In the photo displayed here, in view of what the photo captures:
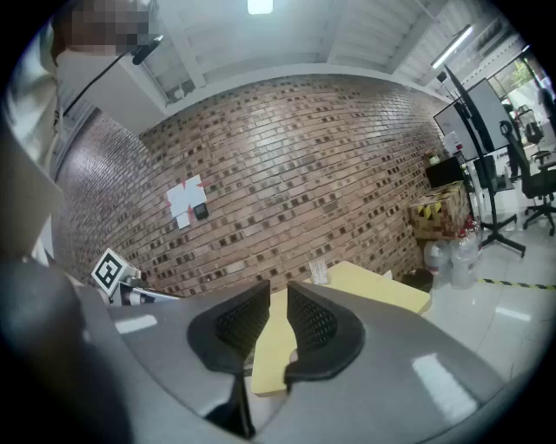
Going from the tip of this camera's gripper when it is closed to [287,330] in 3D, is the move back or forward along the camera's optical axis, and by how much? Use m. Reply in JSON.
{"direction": "forward", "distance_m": 0.330}

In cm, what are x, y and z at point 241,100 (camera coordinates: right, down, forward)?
(-32.3, -102.3, 89.4)

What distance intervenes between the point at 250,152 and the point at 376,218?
1051 millimetres

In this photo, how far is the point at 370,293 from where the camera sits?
1.388 ft

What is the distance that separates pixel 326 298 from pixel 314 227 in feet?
2.608

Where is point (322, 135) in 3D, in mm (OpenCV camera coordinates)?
(344, -635, 894)

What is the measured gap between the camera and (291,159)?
0.868 metres

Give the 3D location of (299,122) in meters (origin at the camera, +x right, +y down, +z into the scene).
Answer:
(0.165, -0.746, 0.895)

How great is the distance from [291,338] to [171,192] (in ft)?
3.762

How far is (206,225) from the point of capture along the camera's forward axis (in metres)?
0.812

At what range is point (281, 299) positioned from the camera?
2.286ft

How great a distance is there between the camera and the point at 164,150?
0.838m

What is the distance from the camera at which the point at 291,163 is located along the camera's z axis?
0.865 meters

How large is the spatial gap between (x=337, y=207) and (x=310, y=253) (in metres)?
0.362

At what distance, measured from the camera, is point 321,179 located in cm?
86.5

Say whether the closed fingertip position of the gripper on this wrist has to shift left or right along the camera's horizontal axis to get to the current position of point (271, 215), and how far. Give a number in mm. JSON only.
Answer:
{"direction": "left", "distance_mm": 36}

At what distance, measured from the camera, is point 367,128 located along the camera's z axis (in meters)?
0.923

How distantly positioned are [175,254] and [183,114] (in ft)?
4.021

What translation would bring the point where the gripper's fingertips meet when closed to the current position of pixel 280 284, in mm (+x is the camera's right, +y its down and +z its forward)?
(20, 381, 696)

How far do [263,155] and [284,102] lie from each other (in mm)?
569

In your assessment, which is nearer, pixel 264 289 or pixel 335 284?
pixel 264 289

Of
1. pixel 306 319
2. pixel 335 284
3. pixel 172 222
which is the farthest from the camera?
pixel 172 222

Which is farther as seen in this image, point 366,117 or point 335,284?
point 366,117

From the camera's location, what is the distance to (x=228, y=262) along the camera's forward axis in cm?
80.0

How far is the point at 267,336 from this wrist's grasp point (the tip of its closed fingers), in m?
0.558

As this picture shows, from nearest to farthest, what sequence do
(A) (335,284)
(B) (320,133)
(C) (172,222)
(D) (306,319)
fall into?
(D) (306,319)
(A) (335,284)
(C) (172,222)
(B) (320,133)
